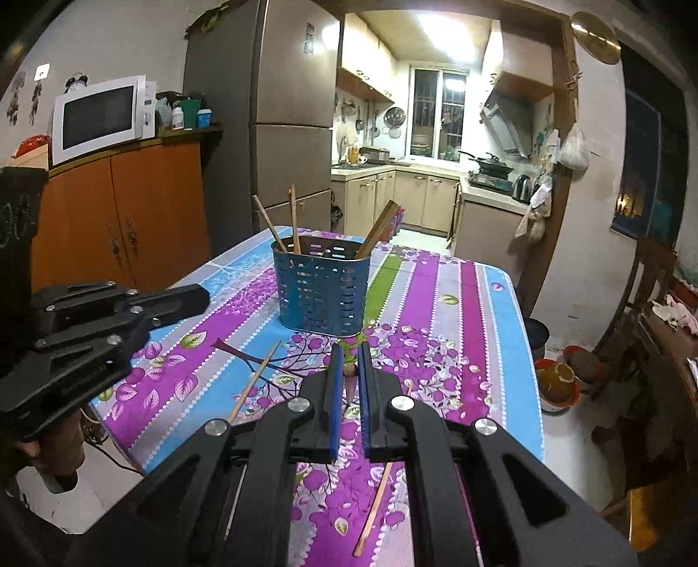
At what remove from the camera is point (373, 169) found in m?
2.284

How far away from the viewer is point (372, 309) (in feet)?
1.664

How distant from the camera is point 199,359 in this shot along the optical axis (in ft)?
1.202

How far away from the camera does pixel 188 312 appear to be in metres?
0.134

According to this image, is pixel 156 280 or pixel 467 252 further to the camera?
pixel 467 252

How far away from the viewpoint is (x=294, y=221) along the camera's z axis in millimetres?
416

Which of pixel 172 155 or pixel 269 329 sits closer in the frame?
pixel 269 329

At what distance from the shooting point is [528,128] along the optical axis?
5.048 feet

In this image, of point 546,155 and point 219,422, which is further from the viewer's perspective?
point 546,155

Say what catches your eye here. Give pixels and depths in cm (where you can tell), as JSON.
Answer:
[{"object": "blue perforated metal holder", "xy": [323, 288], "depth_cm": 39.1}, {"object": "orange cabinet", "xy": [122, 210]}, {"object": "microwave", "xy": [100, 116]}, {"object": "floor", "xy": [566, 440]}]

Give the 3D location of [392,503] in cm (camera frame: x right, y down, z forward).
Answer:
(4.4, 22.4, 20.9)

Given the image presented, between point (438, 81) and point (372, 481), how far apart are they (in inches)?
155.73

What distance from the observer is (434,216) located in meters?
3.064

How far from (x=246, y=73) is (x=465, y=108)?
314.2 centimetres

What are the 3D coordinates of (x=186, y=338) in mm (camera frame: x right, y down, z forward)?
(-291, 89, 403)

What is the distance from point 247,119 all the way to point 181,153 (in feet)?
0.966

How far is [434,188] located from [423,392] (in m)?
2.988

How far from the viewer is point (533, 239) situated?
4.144 ft
